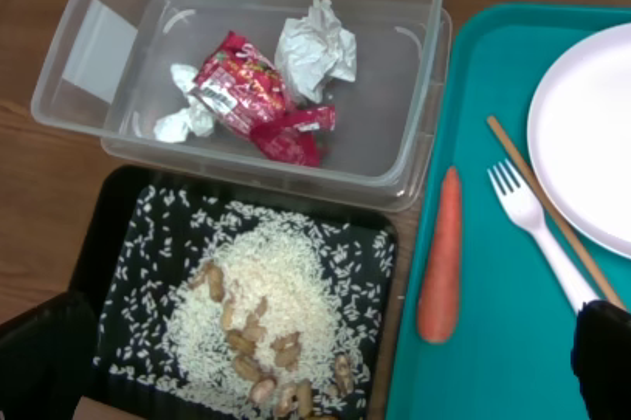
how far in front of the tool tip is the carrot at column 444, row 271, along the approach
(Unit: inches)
About 8.6 inches.
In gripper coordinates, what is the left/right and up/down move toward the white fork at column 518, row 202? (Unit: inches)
To center the white fork at column 518, row 202 on the tool axis, the gripper moves 5.4 inches to the right and 5.4 inches down.
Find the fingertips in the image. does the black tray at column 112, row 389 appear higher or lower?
The black tray at column 112, row 389 is lower in the image.
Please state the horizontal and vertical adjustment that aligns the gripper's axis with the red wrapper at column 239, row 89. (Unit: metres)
Aligning the claw with the red wrapper at column 239, row 89 in the end effector's frame takes 0.082 metres to the left and 0.075 metres down.
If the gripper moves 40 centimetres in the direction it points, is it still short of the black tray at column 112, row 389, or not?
no
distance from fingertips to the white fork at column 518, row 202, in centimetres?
Something like 31.9 centimetres.
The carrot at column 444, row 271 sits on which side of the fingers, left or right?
For the carrot at column 444, row 271, it's right.
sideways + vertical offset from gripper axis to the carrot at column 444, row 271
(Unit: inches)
The alignment correction needed for the carrot at column 444, row 271 in the tool frame is 3.1 inches to the right and 6.8 inches down.
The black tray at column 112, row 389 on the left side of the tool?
yes
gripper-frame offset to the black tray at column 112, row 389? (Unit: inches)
Measured from the fingertips in the end effector's frame, the black tray at column 112, row 389 lies 7.5 inches to the left, 11.9 inches down and 8.5 inches forward.
